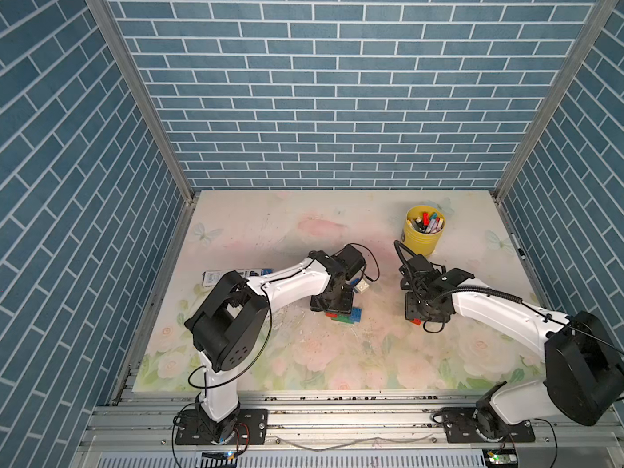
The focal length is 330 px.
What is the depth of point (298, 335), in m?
0.893
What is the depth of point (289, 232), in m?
1.126
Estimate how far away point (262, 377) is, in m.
0.827
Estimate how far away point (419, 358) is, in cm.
85.9
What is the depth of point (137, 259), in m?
0.949
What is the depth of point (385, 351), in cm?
86.9
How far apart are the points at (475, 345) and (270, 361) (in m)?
0.548
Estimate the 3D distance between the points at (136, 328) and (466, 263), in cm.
101.7
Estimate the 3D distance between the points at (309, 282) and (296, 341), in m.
0.351
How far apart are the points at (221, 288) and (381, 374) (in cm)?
52.5
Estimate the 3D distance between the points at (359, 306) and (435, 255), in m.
0.317
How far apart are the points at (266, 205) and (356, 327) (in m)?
0.556
